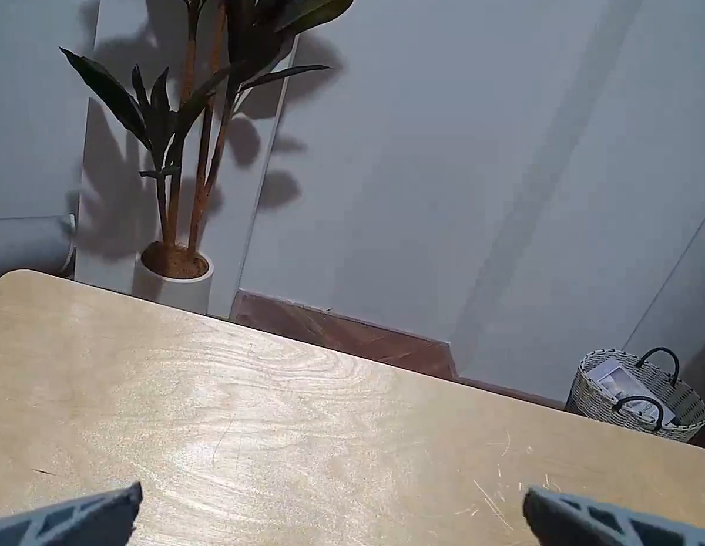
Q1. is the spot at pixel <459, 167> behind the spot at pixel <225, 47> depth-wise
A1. Yes.

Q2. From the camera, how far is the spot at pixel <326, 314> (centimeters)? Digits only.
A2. 207

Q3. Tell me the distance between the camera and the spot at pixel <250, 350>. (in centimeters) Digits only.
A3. 46

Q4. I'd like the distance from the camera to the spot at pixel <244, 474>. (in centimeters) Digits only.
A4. 35

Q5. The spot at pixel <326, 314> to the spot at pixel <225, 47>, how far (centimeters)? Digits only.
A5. 99

